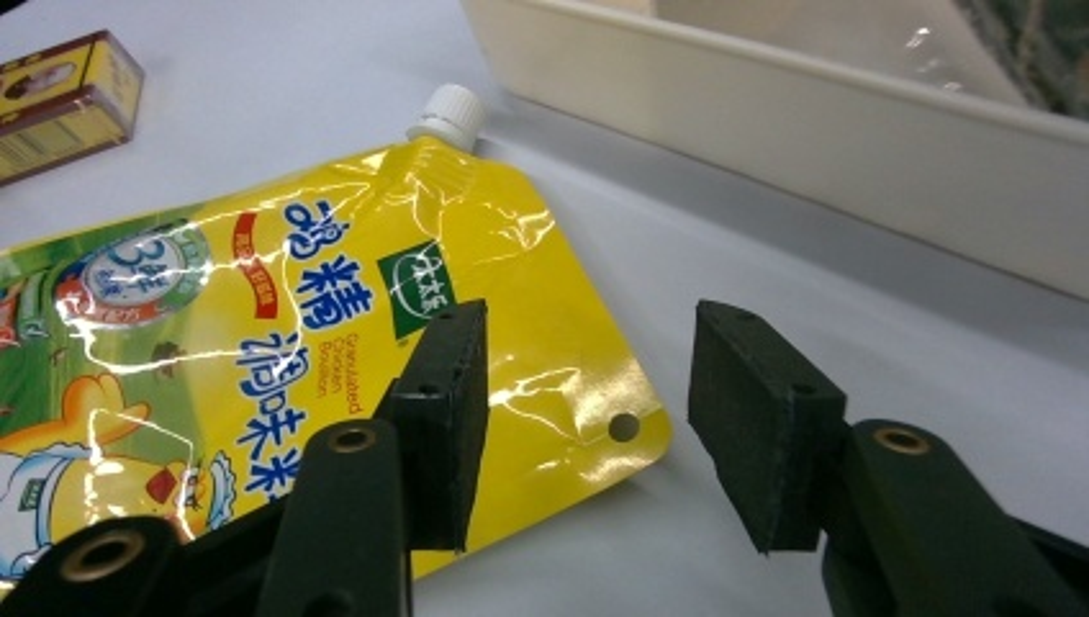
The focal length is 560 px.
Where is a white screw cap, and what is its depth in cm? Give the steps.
Pixel: (445, 114)
Opposite edges: (426, 109), (480, 123)
Span in pixels = sqrt((480 - 426)^2 + (123 - 109)^2) = 56 px
True span ≈ 1.8 cm
Distance = focal length * true span / span in pixels = 560 * 1.8 / 56 = 18.0 cm
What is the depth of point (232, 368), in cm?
15.4
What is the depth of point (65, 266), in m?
0.168
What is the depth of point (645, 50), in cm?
14.4
